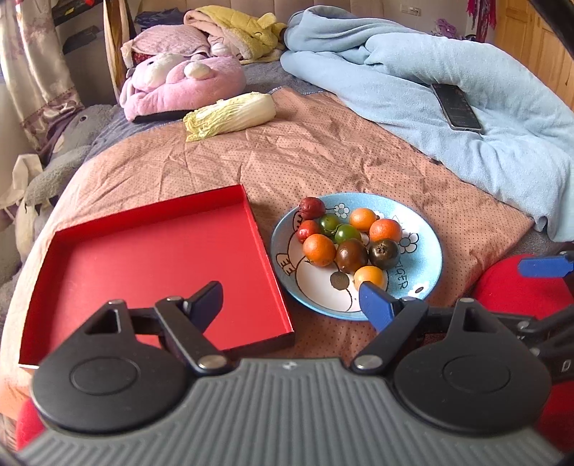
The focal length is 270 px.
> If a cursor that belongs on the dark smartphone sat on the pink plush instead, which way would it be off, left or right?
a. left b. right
a. left
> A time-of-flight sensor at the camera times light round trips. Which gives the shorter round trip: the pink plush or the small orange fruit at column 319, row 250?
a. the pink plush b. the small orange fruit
b. the small orange fruit
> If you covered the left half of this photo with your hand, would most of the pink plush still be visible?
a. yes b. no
b. no
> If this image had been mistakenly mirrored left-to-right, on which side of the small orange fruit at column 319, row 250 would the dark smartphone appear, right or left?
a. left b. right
a. left
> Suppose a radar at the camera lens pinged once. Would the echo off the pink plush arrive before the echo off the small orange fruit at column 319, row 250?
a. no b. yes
a. no
